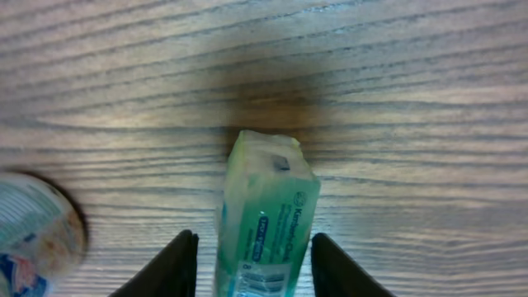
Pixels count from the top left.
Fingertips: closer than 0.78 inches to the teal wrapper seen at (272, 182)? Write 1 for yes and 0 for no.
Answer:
0
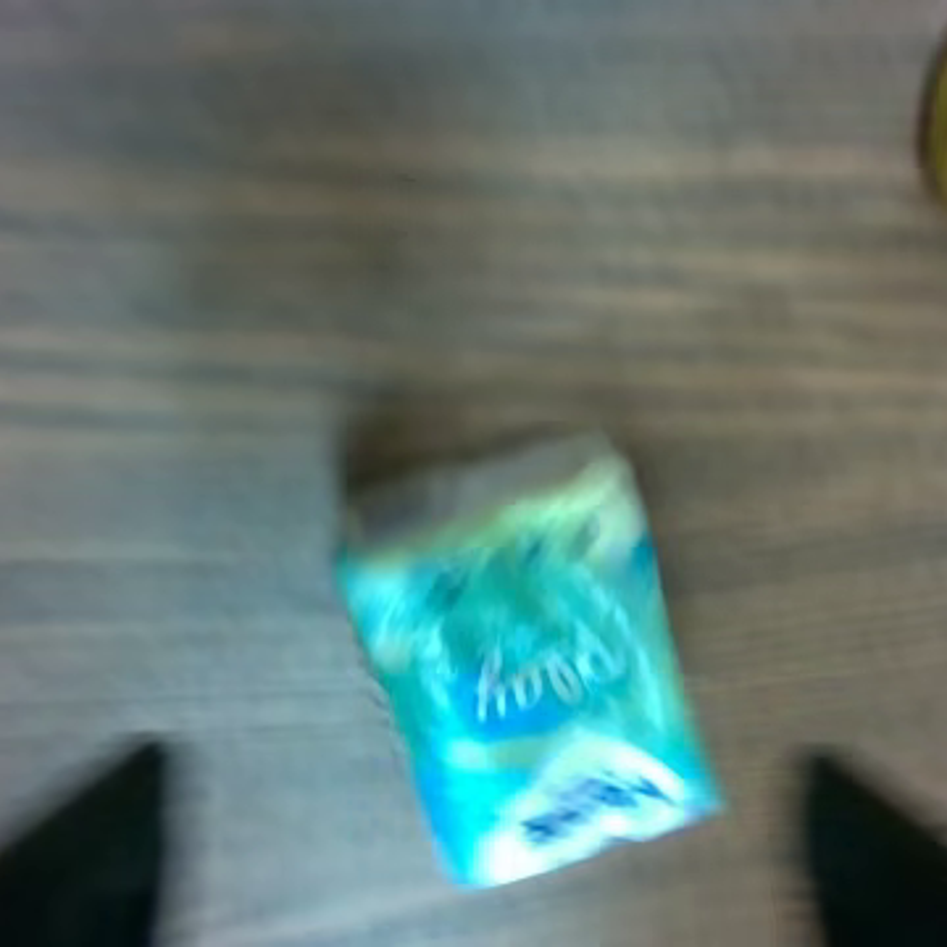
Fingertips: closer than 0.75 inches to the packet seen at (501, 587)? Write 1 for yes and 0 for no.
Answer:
0
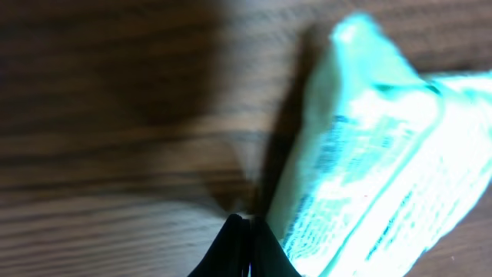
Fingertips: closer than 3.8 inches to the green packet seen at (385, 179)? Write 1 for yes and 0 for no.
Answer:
1
